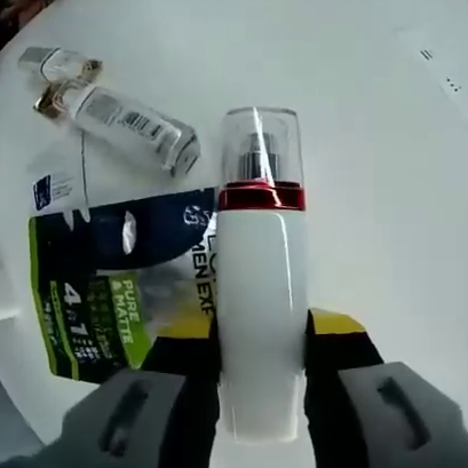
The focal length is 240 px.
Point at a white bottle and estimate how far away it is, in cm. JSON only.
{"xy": [260, 310], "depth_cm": 8.9}
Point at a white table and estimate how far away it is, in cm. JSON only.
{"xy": [413, 137], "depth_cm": 14.9}
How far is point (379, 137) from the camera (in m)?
0.146
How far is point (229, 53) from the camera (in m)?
0.152
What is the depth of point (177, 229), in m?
0.125
